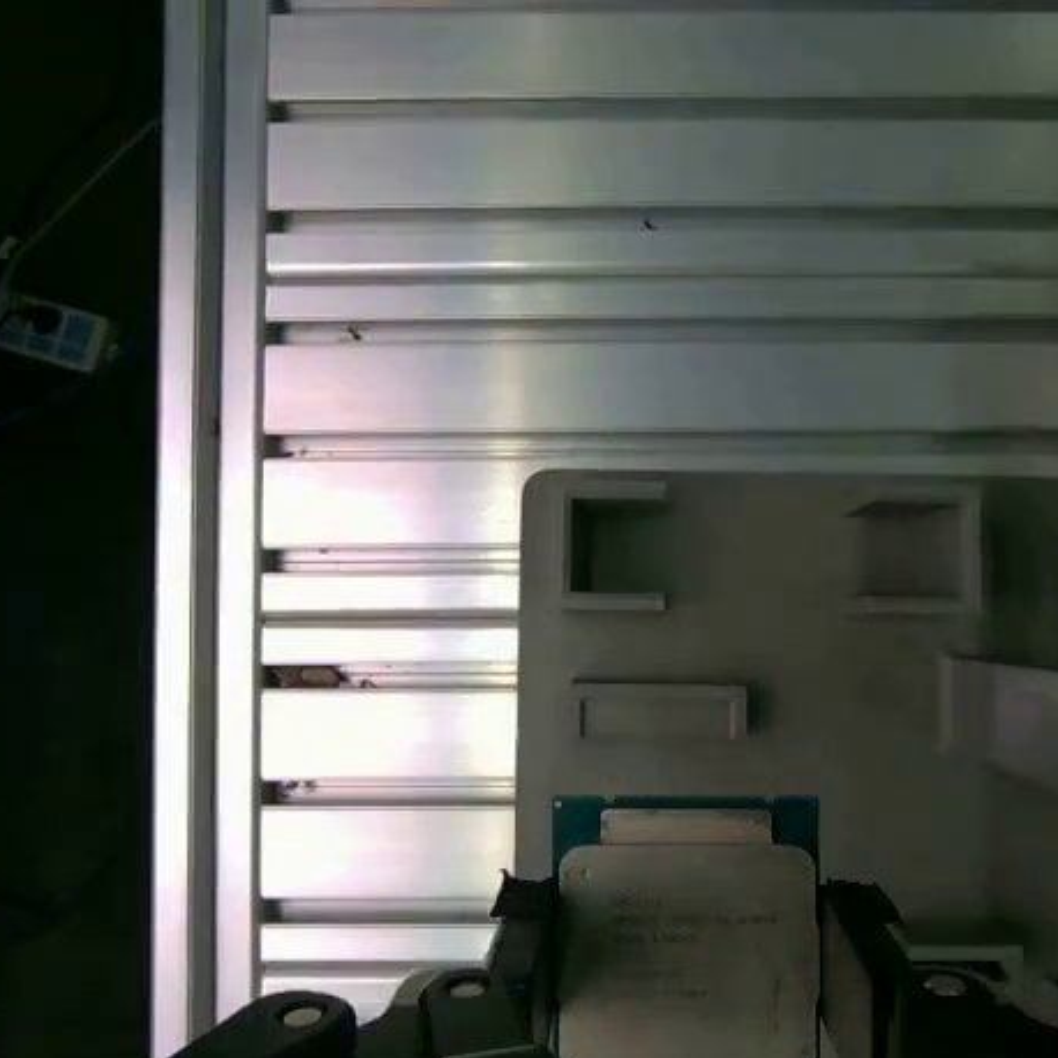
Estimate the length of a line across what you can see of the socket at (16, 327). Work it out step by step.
Real size ≈ 7.1 cm
Edge pixels: (9, 352), (25, 297)
Apparent size = √((25 - 9)² + (352 - 297)²) = 57 px
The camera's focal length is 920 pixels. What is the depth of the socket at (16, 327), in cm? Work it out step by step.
Distance from the camera = focal length · real size / apparent size = 920 · 7.1 / 57 = 114.6 cm
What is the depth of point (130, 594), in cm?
111.0
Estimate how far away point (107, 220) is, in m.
1.126
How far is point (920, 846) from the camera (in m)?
0.304
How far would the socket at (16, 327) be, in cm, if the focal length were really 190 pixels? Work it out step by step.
Distance from the camera = focal length · real size / apparent size = 190 · 7.1 / 57 = 23.7 cm
